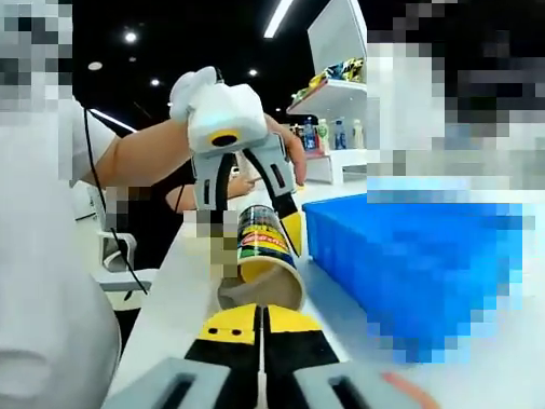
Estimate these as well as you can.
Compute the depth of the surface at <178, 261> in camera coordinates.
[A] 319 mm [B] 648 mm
[A] 319 mm
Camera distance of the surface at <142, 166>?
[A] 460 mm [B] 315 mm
[B] 315 mm
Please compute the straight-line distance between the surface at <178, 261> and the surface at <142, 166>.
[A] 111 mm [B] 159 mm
[B] 159 mm
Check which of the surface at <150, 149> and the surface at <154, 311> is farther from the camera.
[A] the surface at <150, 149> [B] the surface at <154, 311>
[A] the surface at <150, 149>
